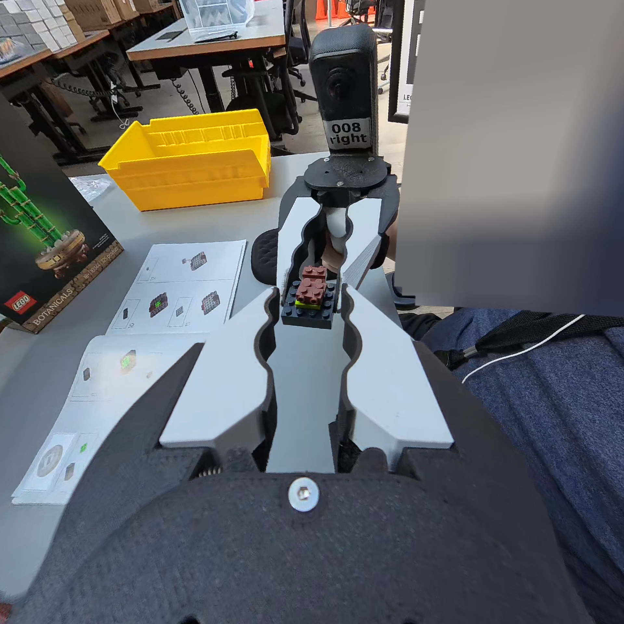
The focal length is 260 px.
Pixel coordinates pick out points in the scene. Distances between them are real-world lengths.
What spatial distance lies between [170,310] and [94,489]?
14.84 inches

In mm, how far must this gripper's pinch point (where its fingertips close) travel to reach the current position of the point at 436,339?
269

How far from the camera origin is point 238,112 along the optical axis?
592 mm

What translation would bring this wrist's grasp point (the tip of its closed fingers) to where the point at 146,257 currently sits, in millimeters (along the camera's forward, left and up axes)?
(316, 296, 84)

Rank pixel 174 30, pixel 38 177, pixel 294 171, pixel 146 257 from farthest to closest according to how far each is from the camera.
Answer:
1. pixel 174 30
2. pixel 294 171
3. pixel 146 257
4. pixel 38 177

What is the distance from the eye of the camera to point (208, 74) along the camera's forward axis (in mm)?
1364

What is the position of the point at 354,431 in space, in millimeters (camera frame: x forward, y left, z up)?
(73, -12, -33)

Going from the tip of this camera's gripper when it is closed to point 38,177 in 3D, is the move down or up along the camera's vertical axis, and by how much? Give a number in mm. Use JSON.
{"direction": "up", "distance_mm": 162}

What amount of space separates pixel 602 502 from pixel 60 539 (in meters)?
0.282

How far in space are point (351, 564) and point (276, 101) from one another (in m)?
2.279

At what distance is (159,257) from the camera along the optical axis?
1.525 ft

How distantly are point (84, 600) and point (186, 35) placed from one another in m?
2.129

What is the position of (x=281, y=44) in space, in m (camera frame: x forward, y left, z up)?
(1.247, 0.146, 1.276)

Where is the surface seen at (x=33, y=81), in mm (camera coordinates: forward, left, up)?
(1874, 1992, 1653)

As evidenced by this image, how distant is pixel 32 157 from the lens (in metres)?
0.335

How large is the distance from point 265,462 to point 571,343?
0.284 meters

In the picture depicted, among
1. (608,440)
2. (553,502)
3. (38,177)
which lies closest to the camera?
(608,440)

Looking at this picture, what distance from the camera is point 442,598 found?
0.127ft

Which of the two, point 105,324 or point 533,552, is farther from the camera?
point 105,324

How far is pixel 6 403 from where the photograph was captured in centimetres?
31.9

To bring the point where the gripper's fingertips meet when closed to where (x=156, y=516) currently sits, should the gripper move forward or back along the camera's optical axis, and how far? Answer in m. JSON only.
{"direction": "back", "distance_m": 0.105}

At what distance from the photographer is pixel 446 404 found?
2.81 inches

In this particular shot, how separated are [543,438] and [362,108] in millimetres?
289

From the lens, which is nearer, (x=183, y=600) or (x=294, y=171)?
(x=183, y=600)

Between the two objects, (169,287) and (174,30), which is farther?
(174,30)

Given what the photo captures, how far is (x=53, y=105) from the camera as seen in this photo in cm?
236.6

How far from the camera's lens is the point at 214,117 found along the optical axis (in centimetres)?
59.2
